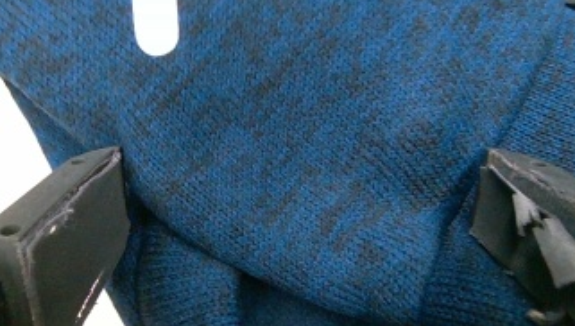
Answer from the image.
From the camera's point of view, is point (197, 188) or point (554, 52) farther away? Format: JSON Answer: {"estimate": "point (554, 52)"}
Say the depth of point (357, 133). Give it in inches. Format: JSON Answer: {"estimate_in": 4.4}
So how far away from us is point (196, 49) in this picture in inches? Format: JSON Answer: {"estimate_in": 4.4}
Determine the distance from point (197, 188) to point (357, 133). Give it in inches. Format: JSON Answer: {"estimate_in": 1.9}
